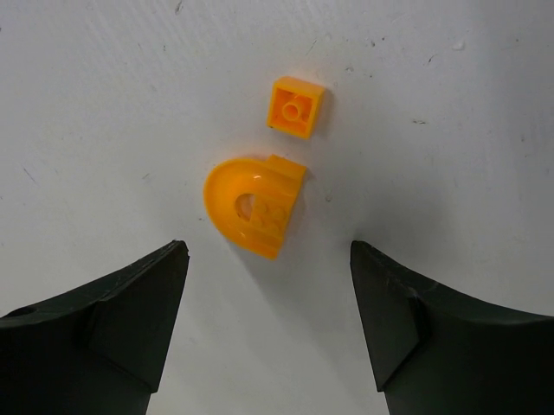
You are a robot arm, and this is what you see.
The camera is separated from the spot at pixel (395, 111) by 113 millimeters.
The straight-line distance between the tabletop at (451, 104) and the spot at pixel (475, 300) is 62 millimeters.
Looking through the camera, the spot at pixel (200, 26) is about 119 millimeters away.
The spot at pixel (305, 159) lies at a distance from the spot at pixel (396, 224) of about 45 millimeters.
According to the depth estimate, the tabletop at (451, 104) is 107 millimeters from the camera.
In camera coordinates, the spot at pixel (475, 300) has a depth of 82 millimeters.
